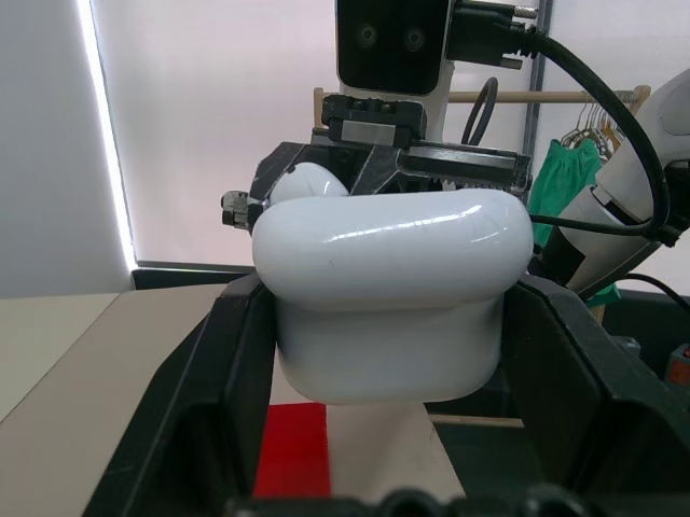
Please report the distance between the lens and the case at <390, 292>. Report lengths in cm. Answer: about 7.9 cm
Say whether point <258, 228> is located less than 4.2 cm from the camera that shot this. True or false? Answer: false
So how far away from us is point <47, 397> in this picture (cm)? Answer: about 43.3 cm
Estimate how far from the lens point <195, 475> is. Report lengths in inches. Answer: about 2.6 in
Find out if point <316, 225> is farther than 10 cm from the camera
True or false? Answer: false
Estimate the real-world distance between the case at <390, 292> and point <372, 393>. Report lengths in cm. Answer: about 2.9 cm
